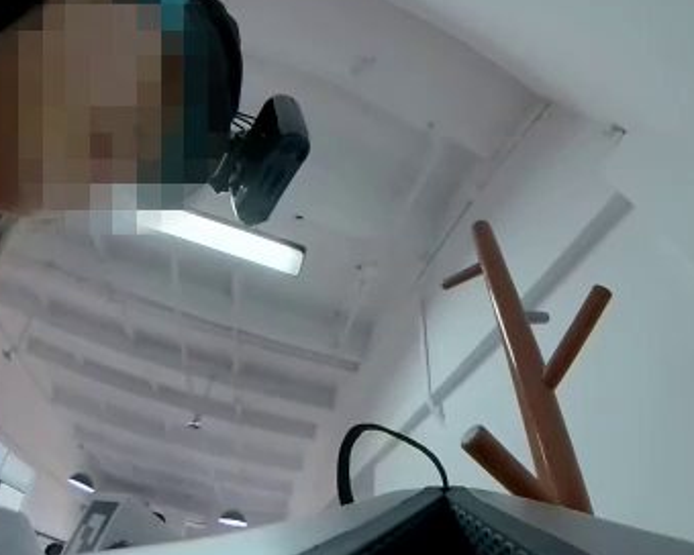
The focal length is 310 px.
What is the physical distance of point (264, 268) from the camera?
275.5cm

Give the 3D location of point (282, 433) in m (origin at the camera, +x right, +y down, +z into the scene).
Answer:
(-0.984, 2.082, 4.072)

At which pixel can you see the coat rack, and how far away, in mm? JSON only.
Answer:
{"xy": [525, 362], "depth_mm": 219}

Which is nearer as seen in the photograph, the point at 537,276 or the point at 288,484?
the point at 537,276

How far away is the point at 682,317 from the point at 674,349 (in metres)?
0.084

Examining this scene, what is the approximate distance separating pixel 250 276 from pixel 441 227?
169.6cm

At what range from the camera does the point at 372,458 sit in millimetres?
2064

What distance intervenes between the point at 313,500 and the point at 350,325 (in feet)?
8.333

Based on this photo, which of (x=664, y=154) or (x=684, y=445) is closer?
(x=684, y=445)

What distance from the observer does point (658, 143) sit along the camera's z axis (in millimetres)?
526

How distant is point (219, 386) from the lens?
3774 millimetres

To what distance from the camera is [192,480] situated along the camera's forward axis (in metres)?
4.765

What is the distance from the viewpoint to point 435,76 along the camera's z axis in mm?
1515

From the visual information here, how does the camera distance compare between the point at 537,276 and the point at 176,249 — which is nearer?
the point at 537,276

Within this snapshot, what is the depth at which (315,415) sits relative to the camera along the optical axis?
3899mm

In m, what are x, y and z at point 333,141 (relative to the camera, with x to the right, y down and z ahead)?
(-0.110, -0.831, 1.934)

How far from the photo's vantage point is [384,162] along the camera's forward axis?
1953 millimetres

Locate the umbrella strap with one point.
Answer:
(345, 468)

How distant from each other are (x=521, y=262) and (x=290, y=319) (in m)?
2.399
